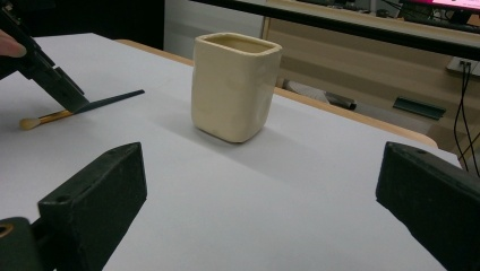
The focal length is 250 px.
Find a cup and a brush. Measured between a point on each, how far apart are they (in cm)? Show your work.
Cup: at (236, 58), depth ≈ 23.4 cm
Brush: at (28, 123), depth ≈ 25.8 cm
Offset across the image ≈ 22.7 cm
Depth offset = 25.8 − 23.4 = 2.4 cm
Straight-line distance = √(offset across the image² + depth offset²) = √(22.7² + 2.4²) = 22.8 cm
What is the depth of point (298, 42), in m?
1.393
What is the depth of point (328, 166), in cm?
27.9
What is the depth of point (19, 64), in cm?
22.3
